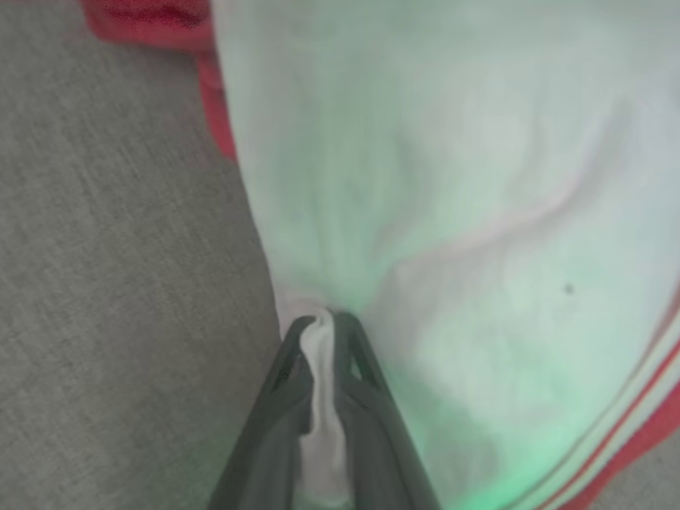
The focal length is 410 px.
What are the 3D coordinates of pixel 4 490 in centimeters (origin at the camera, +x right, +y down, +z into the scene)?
(-9.0, 6.3, 10.1)

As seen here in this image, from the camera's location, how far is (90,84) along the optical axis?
0.340 ft

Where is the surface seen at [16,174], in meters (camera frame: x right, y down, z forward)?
(-0.084, -0.021, 0.099)

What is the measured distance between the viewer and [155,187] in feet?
0.36

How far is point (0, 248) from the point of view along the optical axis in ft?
0.32

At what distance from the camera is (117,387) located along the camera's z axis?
10.9 cm

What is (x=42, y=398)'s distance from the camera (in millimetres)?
103

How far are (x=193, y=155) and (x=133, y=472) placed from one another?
9.1 cm

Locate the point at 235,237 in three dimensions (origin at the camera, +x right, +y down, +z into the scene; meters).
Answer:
(-0.031, -0.005, 0.118)

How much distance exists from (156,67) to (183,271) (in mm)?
57

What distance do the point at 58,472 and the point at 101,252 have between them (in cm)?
6.1

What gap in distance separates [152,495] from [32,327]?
58 millimetres

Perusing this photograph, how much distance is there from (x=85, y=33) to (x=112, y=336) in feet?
0.27

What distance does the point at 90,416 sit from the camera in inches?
4.21

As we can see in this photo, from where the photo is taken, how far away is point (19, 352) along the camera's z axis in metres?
0.10

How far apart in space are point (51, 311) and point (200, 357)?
0.134 feet

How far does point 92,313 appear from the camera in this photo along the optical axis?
0.348 feet

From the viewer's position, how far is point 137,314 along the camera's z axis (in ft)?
0.36
